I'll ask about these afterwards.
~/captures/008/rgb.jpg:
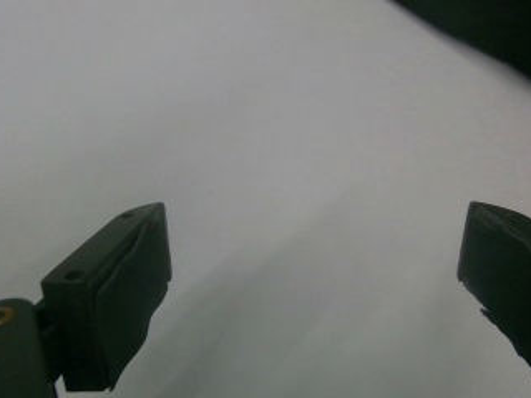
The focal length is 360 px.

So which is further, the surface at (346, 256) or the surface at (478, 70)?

The surface at (478, 70)

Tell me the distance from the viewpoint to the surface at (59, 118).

Around 6 in

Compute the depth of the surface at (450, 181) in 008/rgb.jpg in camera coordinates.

Around 7 in

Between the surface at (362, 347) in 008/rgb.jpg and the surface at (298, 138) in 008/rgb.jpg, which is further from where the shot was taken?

The surface at (298, 138) in 008/rgb.jpg

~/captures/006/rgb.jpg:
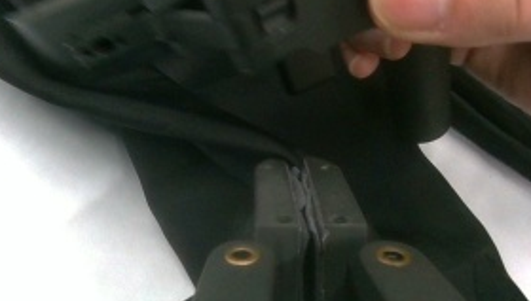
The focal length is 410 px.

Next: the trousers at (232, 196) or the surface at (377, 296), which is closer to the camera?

The surface at (377, 296)

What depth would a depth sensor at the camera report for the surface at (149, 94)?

Around 6 in

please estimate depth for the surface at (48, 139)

Around 6 in

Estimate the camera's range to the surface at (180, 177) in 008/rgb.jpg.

Around 6 in

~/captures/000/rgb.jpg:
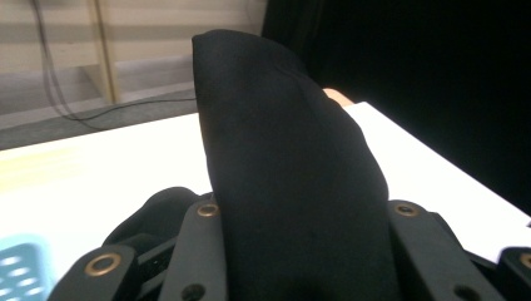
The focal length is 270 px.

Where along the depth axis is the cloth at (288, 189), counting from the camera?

Around 3 in

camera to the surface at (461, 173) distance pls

Around 20 in

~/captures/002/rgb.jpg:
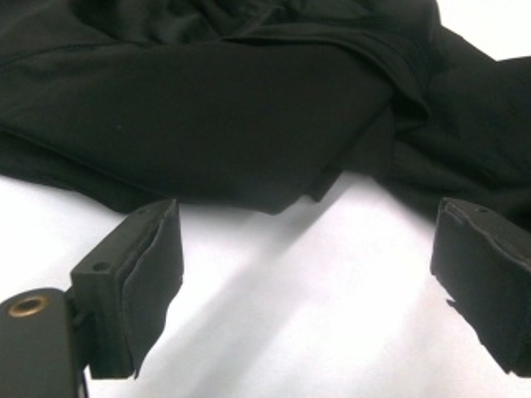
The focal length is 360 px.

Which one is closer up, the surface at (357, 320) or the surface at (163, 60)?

The surface at (357, 320)

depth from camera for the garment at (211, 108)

Around 6 in

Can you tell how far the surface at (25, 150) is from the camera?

Around 6 in

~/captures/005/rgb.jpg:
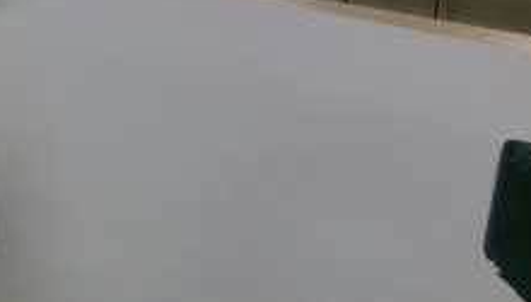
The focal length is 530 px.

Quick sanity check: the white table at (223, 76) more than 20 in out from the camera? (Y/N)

N

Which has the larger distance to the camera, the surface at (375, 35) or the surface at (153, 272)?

The surface at (375, 35)

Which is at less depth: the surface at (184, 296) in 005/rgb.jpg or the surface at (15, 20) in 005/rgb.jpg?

The surface at (184, 296) in 005/rgb.jpg

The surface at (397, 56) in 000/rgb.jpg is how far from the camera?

Around 42 in

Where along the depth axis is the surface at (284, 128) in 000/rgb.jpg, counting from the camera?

Around 3 in

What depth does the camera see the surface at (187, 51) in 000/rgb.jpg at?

Around 62 in

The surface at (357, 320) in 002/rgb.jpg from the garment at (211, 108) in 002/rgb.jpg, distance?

Around 4 in

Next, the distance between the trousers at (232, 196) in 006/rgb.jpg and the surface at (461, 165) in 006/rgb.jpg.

Around 5 in

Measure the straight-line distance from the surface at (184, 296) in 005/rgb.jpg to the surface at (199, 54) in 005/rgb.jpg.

Around 9 in

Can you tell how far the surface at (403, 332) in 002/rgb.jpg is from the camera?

Around 6 in

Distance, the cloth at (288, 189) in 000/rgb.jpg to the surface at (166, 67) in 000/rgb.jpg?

Around 70 in

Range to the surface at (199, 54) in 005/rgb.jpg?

Around 15 in

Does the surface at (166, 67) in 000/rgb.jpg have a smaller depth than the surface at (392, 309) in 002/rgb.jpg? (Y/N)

N

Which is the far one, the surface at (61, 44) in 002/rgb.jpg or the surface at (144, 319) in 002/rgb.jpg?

The surface at (61, 44) in 002/rgb.jpg

